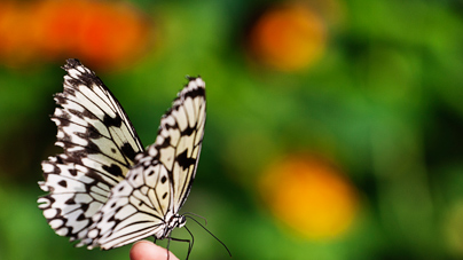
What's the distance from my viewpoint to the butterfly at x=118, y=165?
35 centimeters
